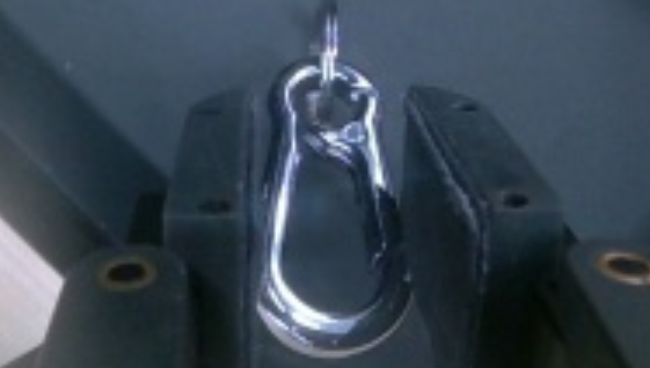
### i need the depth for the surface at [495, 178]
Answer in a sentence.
The surface at [495, 178] lies at roughly 0.083 meters from the camera.

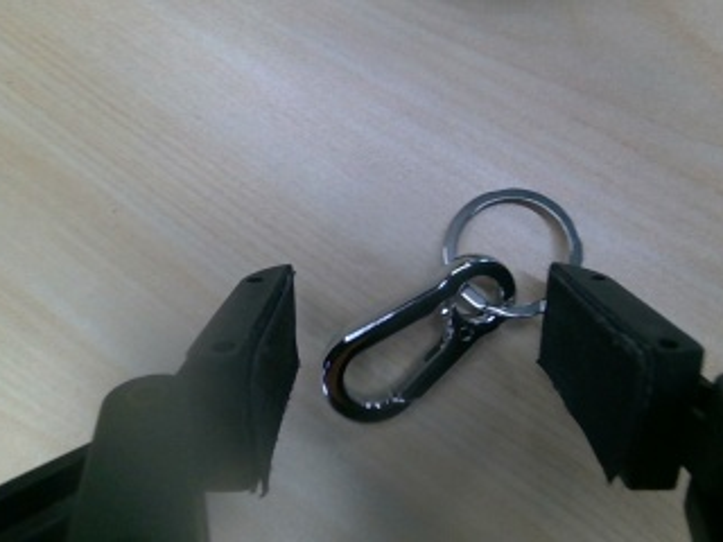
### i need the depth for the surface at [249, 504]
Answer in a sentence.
The surface at [249, 504] lies at roughly 0.119 meters from the camera.

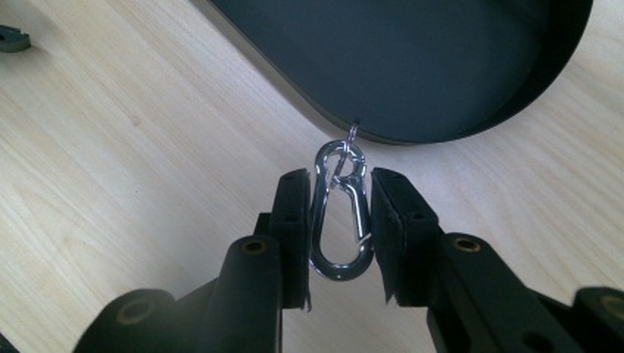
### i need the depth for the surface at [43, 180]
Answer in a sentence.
The surface at [43, 180] lies at roughly 0.191 meters from the camera.

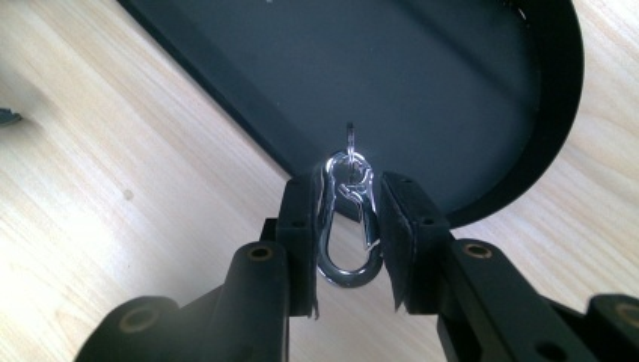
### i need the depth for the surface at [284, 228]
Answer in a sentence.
The surface at [284, 228] lies at roughly 0.077 meters from the camera.

